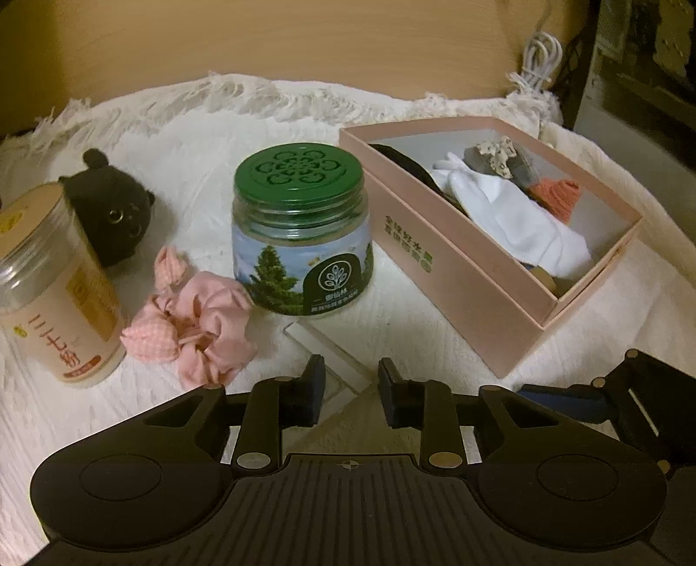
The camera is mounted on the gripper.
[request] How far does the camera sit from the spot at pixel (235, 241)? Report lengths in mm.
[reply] The distance between the lens and the spot at pixel (235, 241) is 162 mm.
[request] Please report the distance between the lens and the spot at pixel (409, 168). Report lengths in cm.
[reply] From the viewpoint of this photo, the spot at pixel (409, 168) is 19 cm away.
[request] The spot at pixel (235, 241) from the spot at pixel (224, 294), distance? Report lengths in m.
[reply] A straight line from the spot at pixel (235, 241) to the spot at pixel (224, 294) would be 0.03 m long.
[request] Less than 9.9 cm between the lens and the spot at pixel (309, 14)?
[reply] nope
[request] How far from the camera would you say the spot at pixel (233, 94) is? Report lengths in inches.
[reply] The z-distance from the camera to the spot at pixel (233, 94) is 9 in.
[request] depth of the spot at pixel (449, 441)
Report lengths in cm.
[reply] From where the picture was taken, the spot at pixel (449, 441) is about 7 cm away.
